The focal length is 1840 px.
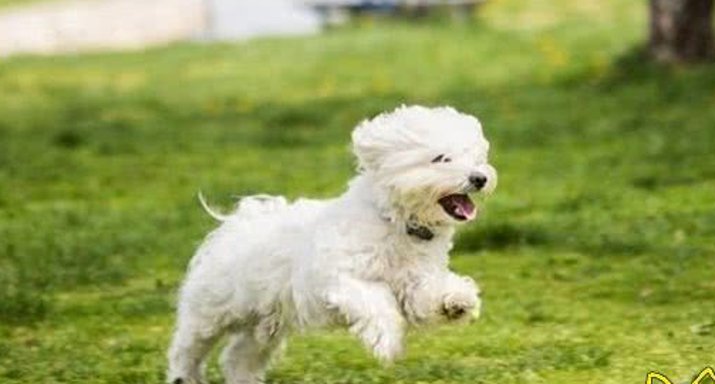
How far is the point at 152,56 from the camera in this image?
102 ft

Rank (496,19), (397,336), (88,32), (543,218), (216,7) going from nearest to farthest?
1. (397,336)
2. (543,218)
3. (496,19)
4. (88,32)
5. (216,7)

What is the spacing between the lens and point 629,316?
1094 centimetres

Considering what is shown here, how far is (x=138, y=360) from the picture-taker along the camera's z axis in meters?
10.1

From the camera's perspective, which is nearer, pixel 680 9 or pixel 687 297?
pixel 687 297

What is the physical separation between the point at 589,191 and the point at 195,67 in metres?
14.4

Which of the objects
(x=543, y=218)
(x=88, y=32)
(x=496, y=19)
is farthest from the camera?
(x=88, y=32)

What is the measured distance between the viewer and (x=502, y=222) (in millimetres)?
14035

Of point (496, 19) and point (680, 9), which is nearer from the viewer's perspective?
point (680, 9)

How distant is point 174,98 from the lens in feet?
80.5

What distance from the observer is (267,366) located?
9090 millimetres

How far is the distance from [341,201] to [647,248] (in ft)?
17.1

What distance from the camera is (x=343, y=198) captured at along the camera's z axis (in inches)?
329

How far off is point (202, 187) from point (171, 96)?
27.5ft

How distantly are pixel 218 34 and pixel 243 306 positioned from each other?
3452 cm

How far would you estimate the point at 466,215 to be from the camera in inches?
311

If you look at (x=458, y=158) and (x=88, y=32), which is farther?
(x=88, y=32)

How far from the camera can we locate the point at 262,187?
16.5 meters

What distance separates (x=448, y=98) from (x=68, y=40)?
19.9 meters

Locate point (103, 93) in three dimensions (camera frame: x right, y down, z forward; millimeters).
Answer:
(-3572, -1387, 25821)

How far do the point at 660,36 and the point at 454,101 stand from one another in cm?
264

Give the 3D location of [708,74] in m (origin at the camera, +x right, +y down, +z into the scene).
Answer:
(4.07, -1.36, 21.40)

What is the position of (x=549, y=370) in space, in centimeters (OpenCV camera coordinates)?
(92, 86, 886)
